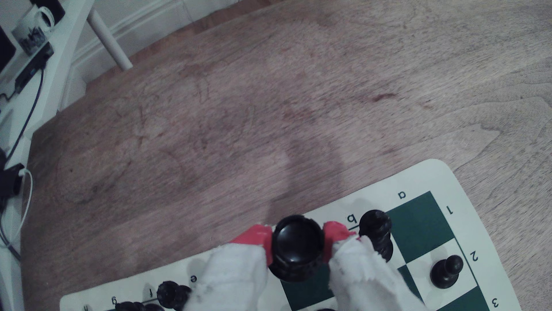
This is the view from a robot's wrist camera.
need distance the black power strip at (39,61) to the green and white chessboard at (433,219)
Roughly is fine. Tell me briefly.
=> Roughly 28 inches in a straight line.
